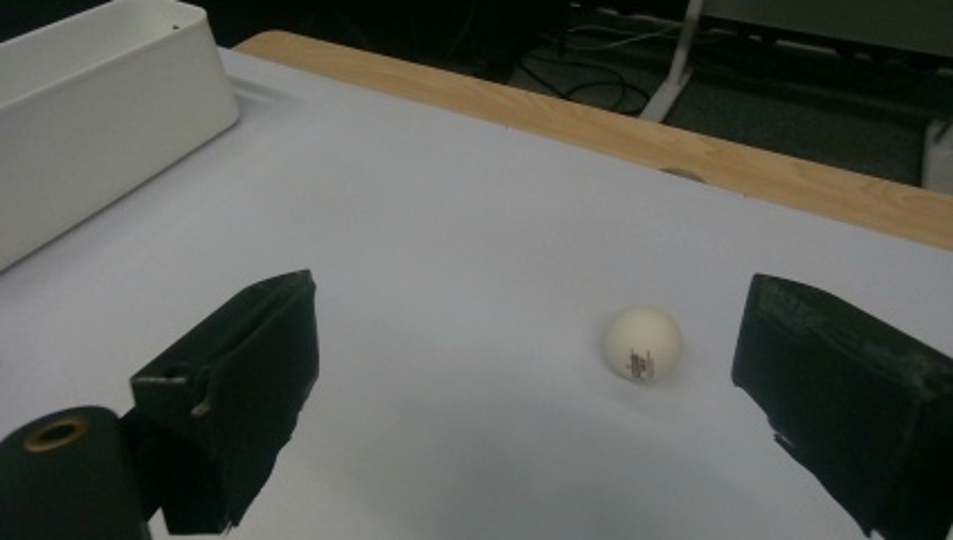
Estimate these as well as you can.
Q: Confirm or deny: the ball at (641, 343) is wider than 1.6 cm. Yes or no?
A: yes
Q: Depth of the ball at (641, 343) from the viewer? Tell me briefly.
A: 25 cm or so.
